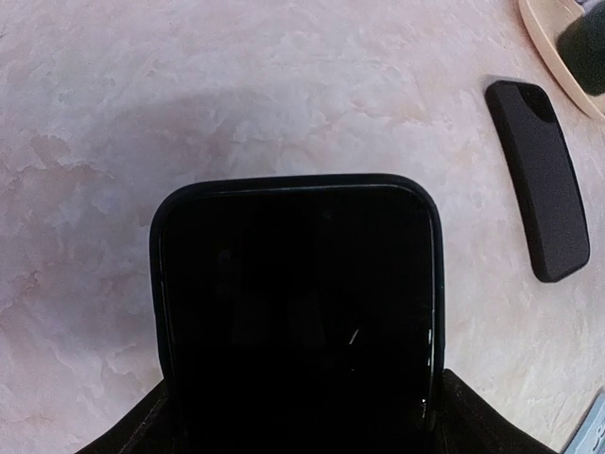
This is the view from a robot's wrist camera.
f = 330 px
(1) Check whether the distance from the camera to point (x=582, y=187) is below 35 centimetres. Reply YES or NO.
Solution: YES.
